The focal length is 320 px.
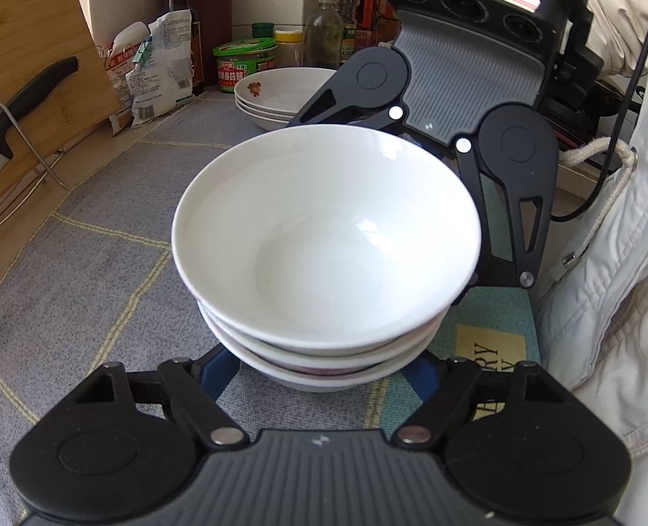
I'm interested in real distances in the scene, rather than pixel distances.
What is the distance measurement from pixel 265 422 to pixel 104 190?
0.269m

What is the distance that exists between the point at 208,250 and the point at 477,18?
148 millimetres

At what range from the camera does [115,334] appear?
0.161m

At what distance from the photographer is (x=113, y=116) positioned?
33.1 cm

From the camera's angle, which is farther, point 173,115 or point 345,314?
point 173,115

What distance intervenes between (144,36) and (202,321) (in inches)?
18.07

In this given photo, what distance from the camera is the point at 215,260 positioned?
114mm

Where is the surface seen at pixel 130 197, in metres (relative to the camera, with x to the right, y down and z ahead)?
(-0.178, -0.061, 0.251)

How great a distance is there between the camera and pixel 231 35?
0.468m

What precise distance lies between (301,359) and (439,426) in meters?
0.040

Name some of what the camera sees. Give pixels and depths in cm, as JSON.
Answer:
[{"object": "tabletop", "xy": [89, 258], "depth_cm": 19.9}]

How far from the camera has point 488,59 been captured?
115mm

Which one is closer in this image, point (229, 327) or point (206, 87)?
point (229, 327)

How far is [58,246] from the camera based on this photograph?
0.670 ft

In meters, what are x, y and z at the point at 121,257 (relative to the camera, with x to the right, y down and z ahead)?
(-0.151, -0.005, 0.203)

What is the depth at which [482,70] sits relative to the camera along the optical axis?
12.0 centimetres

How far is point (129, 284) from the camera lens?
0.612 ft

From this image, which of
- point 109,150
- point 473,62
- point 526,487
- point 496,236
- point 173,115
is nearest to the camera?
point 526,487
